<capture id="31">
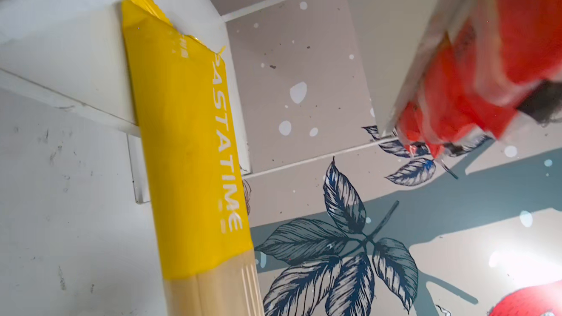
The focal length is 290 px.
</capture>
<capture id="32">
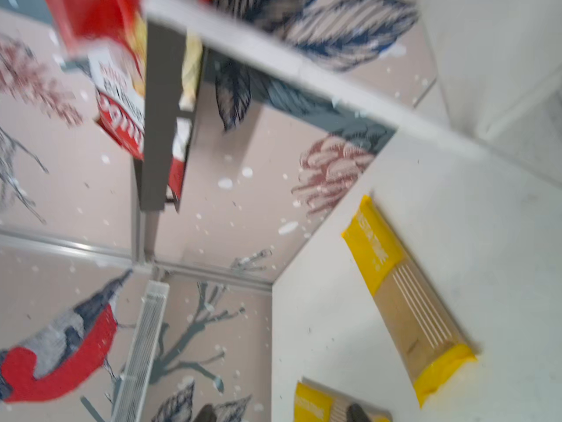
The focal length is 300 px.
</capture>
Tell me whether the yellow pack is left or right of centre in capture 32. right
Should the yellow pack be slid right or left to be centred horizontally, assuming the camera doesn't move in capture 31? right
